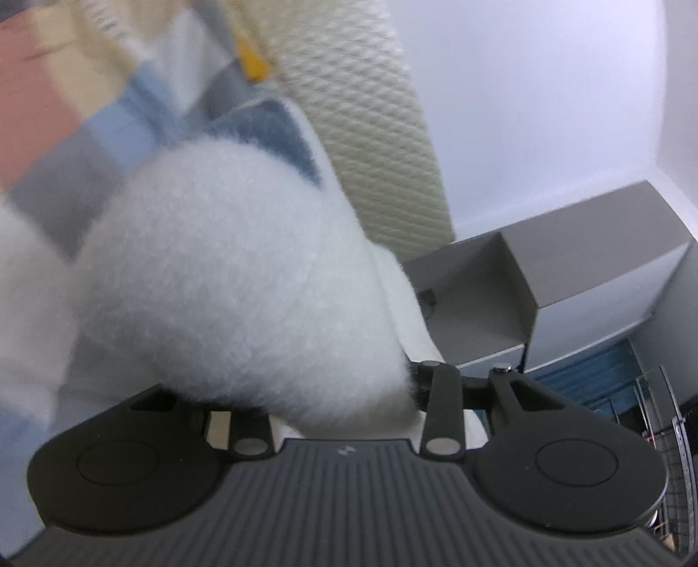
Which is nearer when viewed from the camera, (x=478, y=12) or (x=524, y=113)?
(x=478, y=12)

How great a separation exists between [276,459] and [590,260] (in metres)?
1.60

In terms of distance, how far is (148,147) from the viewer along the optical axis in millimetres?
439

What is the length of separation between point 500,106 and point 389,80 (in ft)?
1.69

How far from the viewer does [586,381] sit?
183.0 cm

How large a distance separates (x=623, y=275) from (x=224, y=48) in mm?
1661

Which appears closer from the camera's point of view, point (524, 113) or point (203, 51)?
point (203, 51)

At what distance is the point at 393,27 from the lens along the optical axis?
31.50 inches

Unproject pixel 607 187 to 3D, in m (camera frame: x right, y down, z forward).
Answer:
(1.447, -0.481, 1.351)

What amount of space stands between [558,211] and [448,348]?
3.065 feet

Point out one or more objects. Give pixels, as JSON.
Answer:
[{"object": "fleece", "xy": [244, 279]}]

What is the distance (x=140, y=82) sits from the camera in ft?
1.32

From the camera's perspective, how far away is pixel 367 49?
84.1cm

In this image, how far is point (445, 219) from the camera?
1386 millimetres

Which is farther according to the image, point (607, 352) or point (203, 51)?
point (607, 352)

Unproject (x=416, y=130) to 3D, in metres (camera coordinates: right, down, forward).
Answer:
(0.243, -0.509, 1.063)

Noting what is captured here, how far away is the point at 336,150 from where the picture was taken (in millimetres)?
1080

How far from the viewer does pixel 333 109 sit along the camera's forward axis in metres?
0.98
